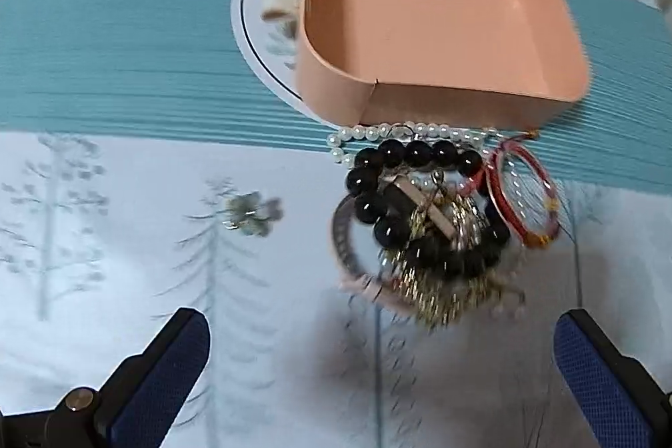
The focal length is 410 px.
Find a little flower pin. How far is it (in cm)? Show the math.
Location: (250, 214)
Edge pixels: (246, 235), (259, 193)
Span in the image = sqrt((259 - 246)^2 + (235 - 193)^2) = 44 px
Actual span: about 2.3 cm
Distance = focal length * actual span / span in the image = 410 * 2.3 / 44 = 21.4 cm
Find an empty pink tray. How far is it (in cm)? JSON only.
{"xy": [440, 39], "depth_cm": 26.0}
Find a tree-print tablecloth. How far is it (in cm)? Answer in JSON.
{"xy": [80, 345], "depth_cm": 16.2}
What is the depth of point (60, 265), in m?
0.170
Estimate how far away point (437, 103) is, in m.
0.210
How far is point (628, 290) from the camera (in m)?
0.244
